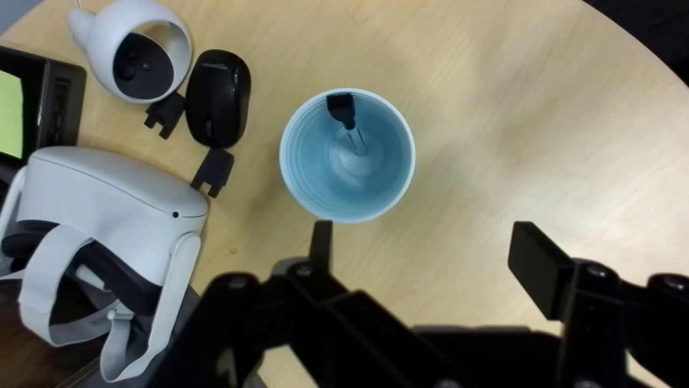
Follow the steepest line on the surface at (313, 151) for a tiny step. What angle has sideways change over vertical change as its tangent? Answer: 5 deg
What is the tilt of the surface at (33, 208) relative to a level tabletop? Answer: 16 deg
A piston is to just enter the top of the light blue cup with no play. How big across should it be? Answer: 3 inches
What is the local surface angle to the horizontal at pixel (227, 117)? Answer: 22 deg
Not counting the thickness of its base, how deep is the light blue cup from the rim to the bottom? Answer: 5 inches
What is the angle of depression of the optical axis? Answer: 80 deg
